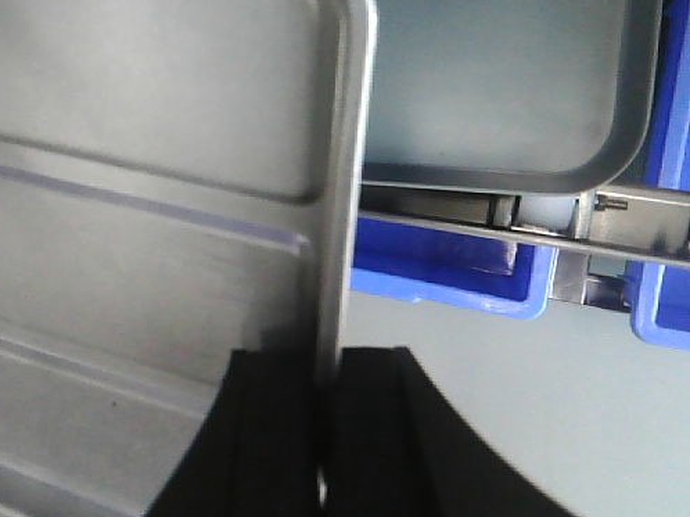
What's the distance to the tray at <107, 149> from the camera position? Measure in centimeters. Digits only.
14

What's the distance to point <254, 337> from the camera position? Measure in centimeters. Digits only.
14

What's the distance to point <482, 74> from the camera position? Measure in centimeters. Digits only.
30

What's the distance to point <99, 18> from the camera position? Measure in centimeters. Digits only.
13

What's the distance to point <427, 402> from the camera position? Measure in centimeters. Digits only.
10

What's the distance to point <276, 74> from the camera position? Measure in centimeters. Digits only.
12

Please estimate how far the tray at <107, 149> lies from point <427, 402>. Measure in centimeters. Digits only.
9

